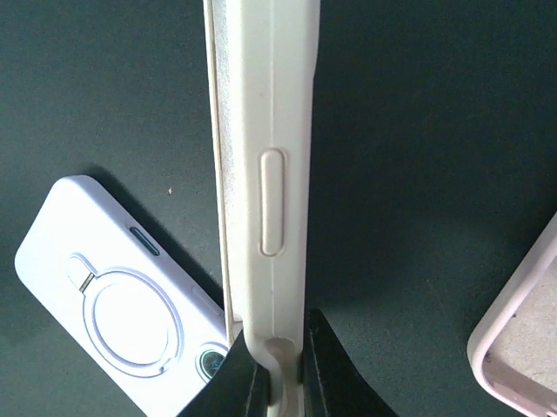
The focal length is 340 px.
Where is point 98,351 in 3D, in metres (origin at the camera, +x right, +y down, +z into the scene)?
(-0.092, 0.074, 0.175)

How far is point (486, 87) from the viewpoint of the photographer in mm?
110

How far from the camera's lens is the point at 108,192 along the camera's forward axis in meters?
0.165

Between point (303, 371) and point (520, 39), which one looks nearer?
point (303, 371)

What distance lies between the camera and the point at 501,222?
0.116m

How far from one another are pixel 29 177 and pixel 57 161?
2.5cm

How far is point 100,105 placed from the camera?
16.0 cm

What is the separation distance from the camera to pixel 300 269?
6.0 cm

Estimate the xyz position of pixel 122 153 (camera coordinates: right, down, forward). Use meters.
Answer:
(-0.073, -0.027, 0.161)

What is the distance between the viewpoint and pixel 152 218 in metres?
0.163

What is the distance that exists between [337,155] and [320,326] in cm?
7.1

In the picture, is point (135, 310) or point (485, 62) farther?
point (135, 310)

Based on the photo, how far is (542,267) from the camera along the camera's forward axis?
0.108m

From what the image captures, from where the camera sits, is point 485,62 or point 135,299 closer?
point 485,62

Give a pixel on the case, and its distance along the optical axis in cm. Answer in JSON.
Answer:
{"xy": [265, 174], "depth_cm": 5.3}

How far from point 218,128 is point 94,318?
122 mm

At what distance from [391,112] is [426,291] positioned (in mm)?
68

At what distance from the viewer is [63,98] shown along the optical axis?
0.166 meters
